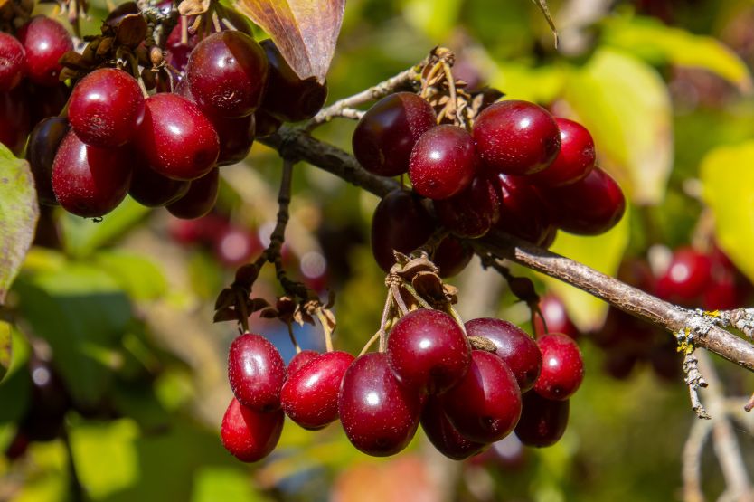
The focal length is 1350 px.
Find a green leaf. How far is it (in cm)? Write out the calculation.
Location: (626, 121)
Endpoints: (597, 51), (660, 201)
Apparent size = √((660 - 597)² + (201 - 51)²) = 163 px
True size ≈ 4.5 cm
Distance = focal length × true size / apparent size = 1350 × 4.5 / 163 = 37.3 cm
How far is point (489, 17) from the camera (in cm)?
48.0
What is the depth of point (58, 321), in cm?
32.2
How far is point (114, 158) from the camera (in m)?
0.206
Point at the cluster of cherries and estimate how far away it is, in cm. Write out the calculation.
Location: (408, 388)
Endpoints: (231, 402), (581, 377)
Apparent size = √((581 - 231)² + (402 - 377)²) = 351 px
True size ≈ 5.3 cm
Distance = focal length × true size / apparent size = 1350 × 5.3 / 351 = 20.4 cm
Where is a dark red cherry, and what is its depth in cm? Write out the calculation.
Location: (377, 407)
Endpoints: (361, 355), (391, 454)
Apparent size = √((391 - 361)² + (454 - 355)²) = 103 px
True size ≈ 1.5 cm
Distance = focal length × true size / apparent size = 1350 × 1.5 / 103 = 19.7 cm
